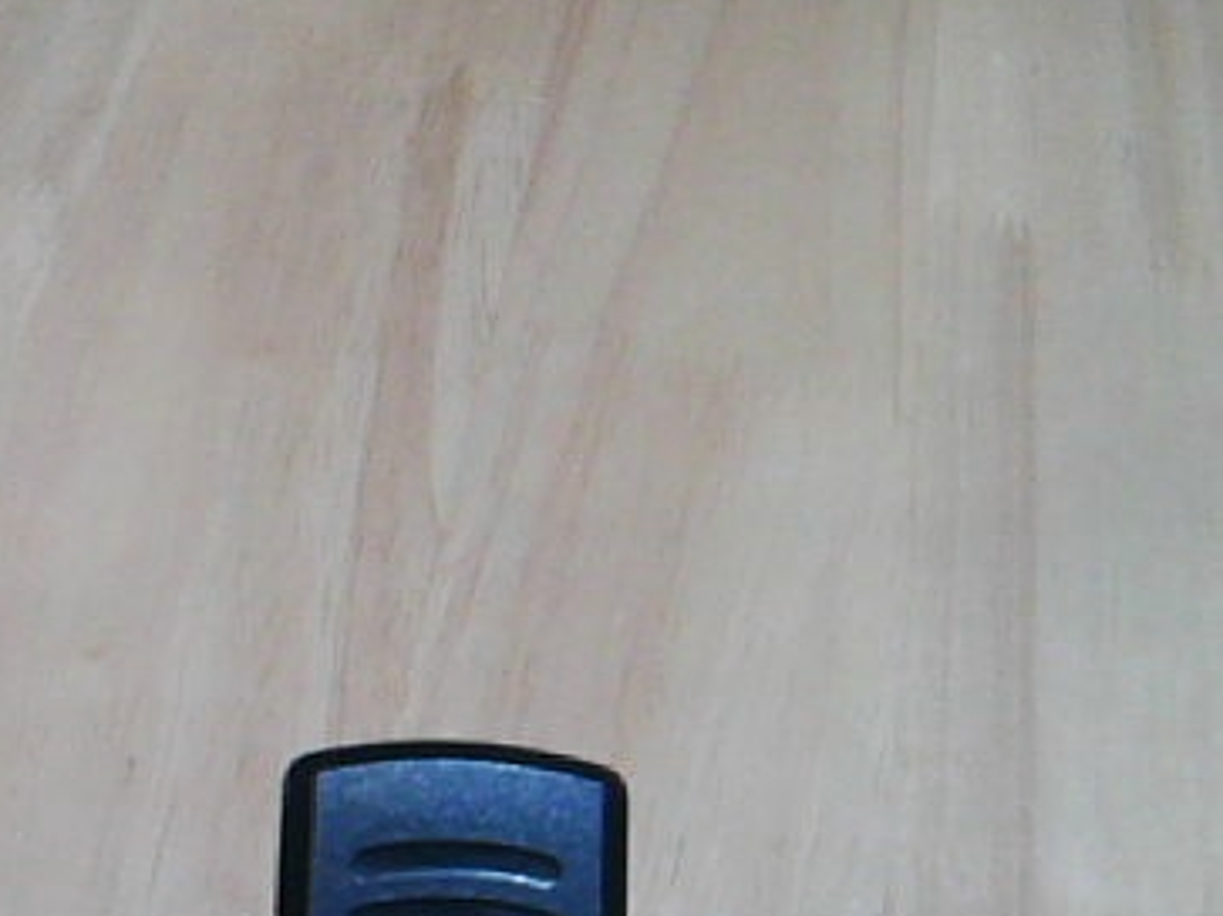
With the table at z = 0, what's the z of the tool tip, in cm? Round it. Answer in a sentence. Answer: The drop is 10 centimetres.
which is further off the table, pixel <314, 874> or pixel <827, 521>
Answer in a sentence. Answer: It's pixel <314, 874>.
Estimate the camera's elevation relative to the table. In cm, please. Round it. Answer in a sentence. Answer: The camera is at 22 centimetres.
